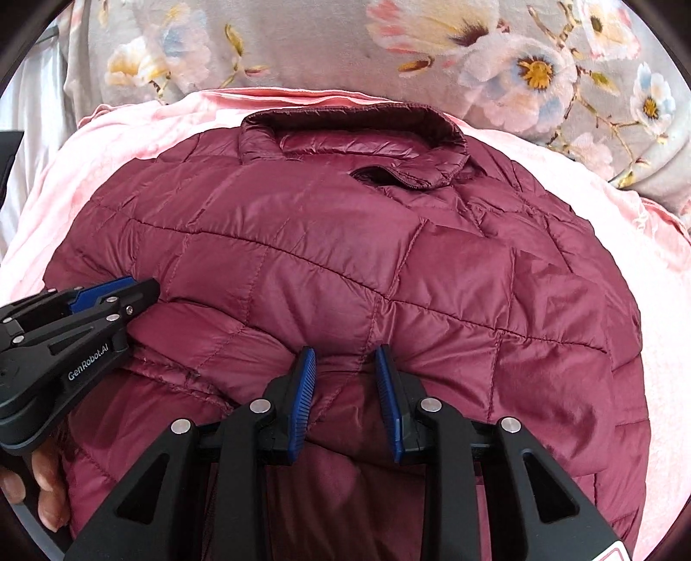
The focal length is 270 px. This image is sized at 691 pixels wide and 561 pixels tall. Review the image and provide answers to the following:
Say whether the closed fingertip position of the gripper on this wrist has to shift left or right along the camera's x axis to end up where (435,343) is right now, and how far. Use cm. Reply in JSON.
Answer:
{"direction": "right", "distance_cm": 3.7}

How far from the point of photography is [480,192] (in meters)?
0.189

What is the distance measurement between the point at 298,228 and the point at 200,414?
0.330 ft

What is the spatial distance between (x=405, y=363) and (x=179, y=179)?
0.745 feet

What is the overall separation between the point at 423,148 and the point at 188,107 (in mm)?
428

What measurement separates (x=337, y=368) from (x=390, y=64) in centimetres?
40.7

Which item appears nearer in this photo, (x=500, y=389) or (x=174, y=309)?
(x=500, y=389)

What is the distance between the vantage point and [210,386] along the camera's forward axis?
0.102 m

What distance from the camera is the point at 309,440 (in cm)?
9.4

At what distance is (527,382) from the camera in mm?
91

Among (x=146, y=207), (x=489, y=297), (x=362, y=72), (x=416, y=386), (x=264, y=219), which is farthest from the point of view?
(x=362, y=72)

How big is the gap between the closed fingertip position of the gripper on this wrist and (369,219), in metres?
0.074

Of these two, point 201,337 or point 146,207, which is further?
point 146,207

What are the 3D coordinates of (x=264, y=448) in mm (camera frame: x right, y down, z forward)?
(-23, 44, 63)

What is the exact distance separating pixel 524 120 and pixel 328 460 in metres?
0.525

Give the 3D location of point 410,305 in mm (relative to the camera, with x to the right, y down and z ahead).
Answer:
(28, 7, 118)

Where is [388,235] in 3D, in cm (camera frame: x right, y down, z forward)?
(2.1, -2.8, 13.4)

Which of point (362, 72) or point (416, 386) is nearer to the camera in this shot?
point (416, 386)

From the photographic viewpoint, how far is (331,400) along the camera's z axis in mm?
102

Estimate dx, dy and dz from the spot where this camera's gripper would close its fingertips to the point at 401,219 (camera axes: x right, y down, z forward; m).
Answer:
(0.029, -0.076, 0.013)

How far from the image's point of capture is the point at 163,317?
4.74 inches

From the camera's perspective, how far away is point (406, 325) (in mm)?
115

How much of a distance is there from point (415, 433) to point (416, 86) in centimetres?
43.8

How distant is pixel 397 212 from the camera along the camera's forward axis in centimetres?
14.5

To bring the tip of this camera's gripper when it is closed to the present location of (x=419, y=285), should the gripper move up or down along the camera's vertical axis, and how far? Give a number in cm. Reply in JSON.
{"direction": "up", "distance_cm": 3.9}

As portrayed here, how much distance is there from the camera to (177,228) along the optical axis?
14.9cm

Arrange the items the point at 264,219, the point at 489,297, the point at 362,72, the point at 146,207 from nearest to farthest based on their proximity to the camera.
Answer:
the point at 489,297 → the point at 264,219 → the point at 146,207 → the point at 362,72
